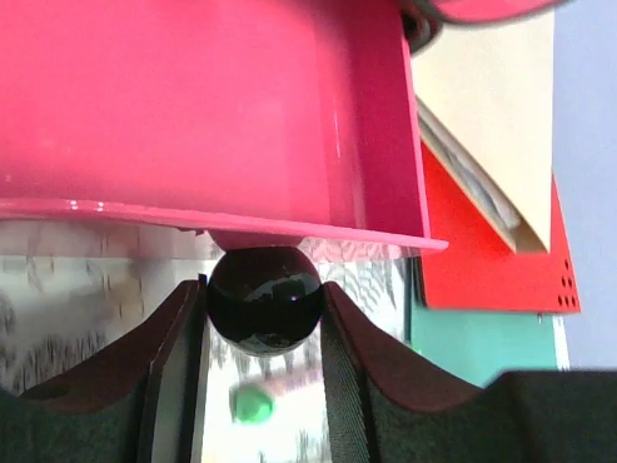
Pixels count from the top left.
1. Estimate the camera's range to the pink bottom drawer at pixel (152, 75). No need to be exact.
15 centimetres
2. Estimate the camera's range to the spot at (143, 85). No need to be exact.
15 centimetres
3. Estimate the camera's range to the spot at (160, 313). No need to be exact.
11 centimetres
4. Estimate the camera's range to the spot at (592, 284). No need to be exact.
64 centimetres
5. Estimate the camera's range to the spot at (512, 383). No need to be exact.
4 centimetres
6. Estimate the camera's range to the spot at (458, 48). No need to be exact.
34 centimetres
